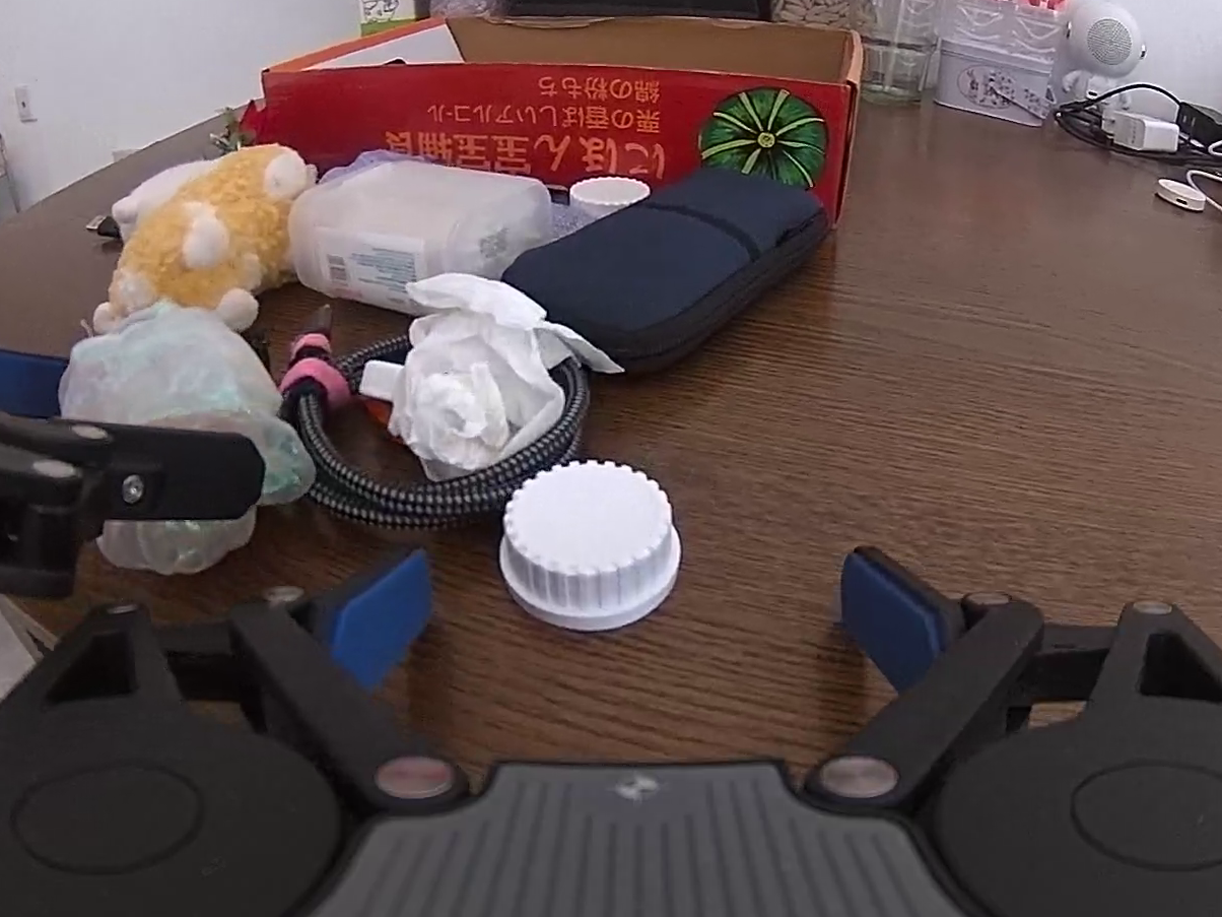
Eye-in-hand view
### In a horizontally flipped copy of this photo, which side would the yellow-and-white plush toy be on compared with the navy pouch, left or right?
right

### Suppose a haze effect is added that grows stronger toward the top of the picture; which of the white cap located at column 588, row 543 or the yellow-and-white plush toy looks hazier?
the yellow-and-white plush toy

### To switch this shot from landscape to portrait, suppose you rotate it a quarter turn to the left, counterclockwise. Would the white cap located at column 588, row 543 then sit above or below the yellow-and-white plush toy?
above

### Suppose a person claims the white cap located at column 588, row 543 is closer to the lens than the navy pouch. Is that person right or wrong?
right

